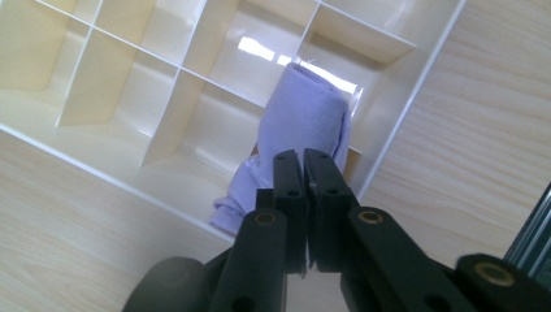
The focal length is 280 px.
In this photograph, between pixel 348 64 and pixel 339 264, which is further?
pixel 348 64

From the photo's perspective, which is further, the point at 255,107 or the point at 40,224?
the point at 40,224

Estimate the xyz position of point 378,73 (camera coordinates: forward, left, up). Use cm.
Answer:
(19.6, -7.2, 5.7)

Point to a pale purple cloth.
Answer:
(302, 120)

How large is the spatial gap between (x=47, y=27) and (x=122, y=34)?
0.060 m

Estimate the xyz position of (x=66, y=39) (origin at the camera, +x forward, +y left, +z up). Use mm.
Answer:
(211, 157, 88)

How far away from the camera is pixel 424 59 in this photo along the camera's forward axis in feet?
0.420

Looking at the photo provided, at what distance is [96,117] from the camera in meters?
0.199

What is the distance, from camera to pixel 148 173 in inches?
6.45

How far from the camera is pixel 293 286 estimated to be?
0.222 meters

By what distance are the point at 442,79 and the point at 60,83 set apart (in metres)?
0.283

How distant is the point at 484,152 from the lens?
0.654 feet

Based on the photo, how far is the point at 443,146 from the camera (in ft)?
0.660

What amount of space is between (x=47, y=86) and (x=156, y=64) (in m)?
0.089

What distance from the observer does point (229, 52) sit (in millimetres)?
203

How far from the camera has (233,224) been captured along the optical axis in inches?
5.45

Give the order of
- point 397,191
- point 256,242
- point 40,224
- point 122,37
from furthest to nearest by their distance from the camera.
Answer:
point 40,224 > point 397,191 > point 122,37 > point 256,242

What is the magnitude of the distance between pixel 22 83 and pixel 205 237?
17.0cm
